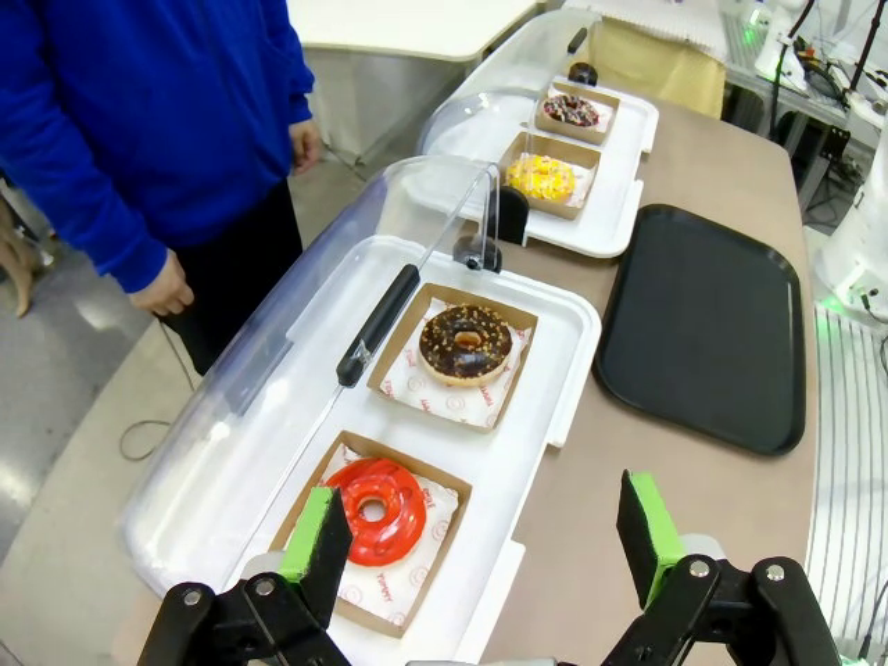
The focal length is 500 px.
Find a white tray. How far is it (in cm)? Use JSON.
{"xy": [192, 544], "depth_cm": 40.5}
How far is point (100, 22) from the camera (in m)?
0.384
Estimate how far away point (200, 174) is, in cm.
62.6
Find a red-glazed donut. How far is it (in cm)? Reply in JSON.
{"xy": [368, 479], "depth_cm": 41.1}
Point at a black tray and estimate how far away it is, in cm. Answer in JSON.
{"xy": [701, 350], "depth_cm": 53.3}
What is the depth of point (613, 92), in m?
0.826
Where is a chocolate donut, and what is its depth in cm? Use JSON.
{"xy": [466, 340], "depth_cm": 50.8}
